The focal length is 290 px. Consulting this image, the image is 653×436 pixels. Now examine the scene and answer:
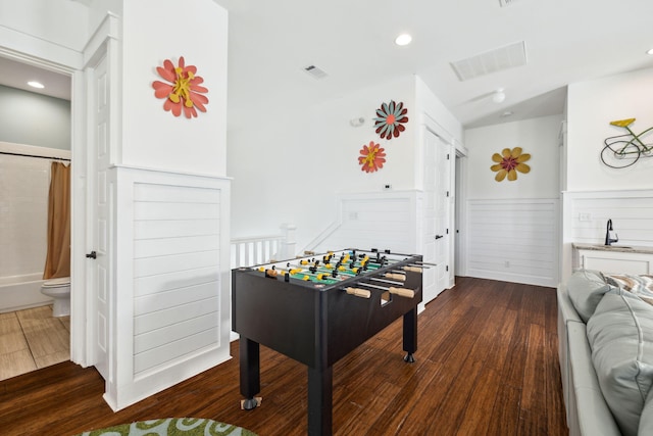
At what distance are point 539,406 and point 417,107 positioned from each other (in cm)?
286

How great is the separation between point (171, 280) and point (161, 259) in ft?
0.52

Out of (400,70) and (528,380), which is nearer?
(528,380)

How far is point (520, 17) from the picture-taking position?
7.54ft

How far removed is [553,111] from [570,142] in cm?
124

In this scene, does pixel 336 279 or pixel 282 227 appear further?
pixel 282 227

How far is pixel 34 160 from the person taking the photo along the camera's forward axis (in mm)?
3568

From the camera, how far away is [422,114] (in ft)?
11.1

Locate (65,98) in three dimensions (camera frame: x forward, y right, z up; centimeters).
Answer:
(363, -331, 152)

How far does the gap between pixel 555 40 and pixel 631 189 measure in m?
1.94

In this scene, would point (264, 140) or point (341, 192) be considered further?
point (264, 140)

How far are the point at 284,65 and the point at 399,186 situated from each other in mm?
1856

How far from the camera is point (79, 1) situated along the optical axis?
6.79ft

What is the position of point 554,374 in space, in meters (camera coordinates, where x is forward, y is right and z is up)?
(2.11, 1.68, -1.15)

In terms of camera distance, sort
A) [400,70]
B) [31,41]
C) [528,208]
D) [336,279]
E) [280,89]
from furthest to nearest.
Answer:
[528,208]
[280,89]
[400,70]
[31,41]
[336,279]

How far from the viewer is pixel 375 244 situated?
3.56 meters

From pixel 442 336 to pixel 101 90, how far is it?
3436 mm

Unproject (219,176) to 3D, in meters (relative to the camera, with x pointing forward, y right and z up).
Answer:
(2.20, -0.82, 0.32)

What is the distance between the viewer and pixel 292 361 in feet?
7.52

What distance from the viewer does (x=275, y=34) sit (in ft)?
8.34

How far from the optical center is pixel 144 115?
70.9 inches

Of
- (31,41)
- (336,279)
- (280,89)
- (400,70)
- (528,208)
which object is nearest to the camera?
(336,279)

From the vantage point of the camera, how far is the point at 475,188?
17.1 feet
